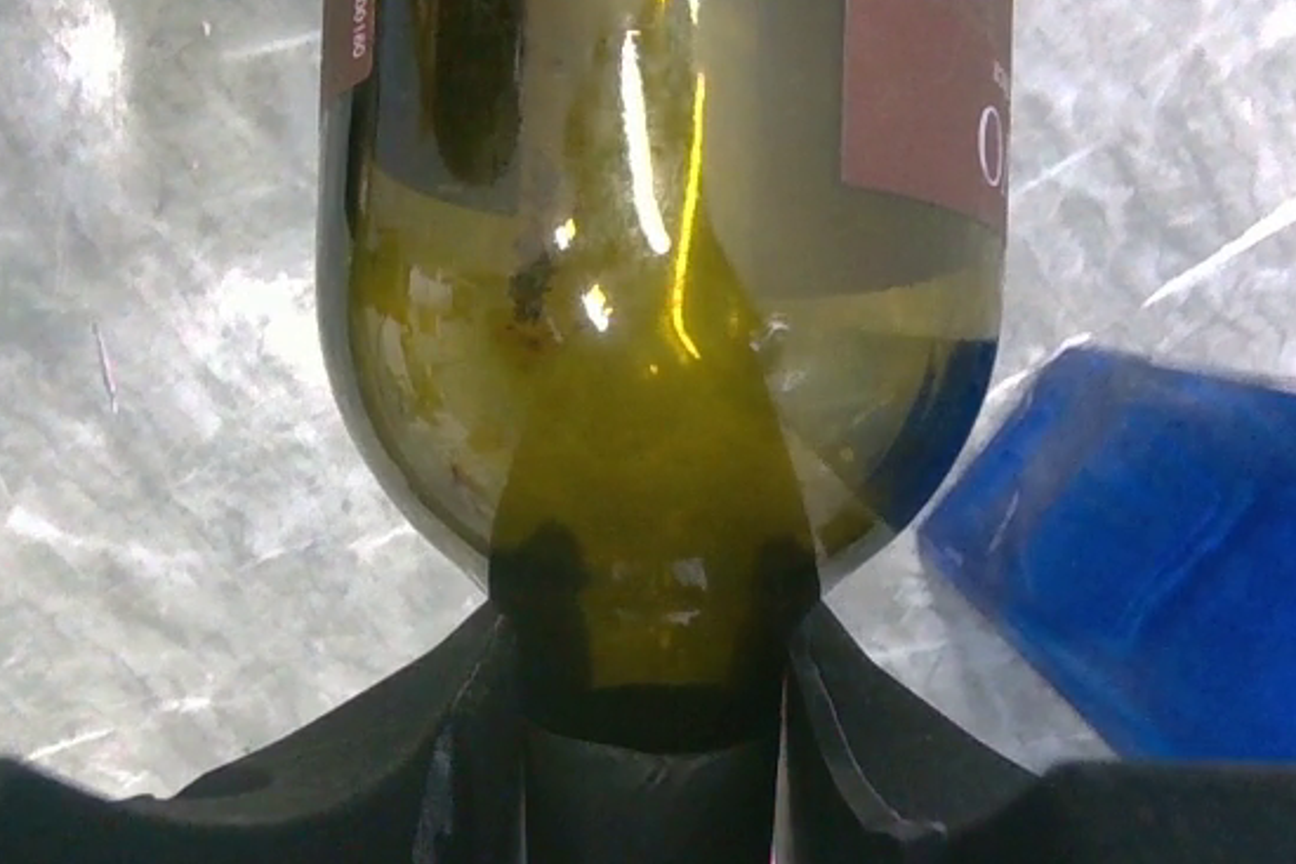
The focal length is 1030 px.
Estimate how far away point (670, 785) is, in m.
0.11
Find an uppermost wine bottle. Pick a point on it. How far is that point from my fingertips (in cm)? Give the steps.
Where the fingertips would meet: pixel (662, 597), depth ≈ 14.9 cm
Uppermost wine bottle: pixel (665, 102), depth ≈ 8.8 cm
Ahead = object depth − fingertip depth = 8.8 − 14.9 = -6.1 cm
Right of the fingertips ≈ 0.3 cm
Down from the fingertips ≈ -5.0 cm
Total distance = √(ahead² + right² + down²) = √((-6.1)² + 0.3² + (-5.0)²) = 7.9 cm
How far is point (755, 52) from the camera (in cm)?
8.8
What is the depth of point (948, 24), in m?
0.09
